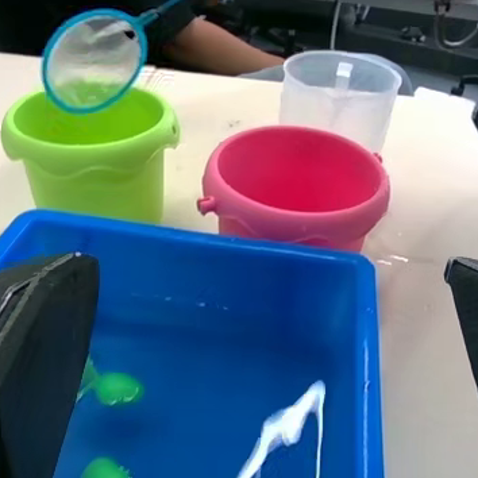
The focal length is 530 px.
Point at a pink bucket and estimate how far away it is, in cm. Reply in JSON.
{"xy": [309, 182], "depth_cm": 36.8}
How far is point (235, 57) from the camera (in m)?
0.864
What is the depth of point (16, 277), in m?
0.073
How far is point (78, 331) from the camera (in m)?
0.086
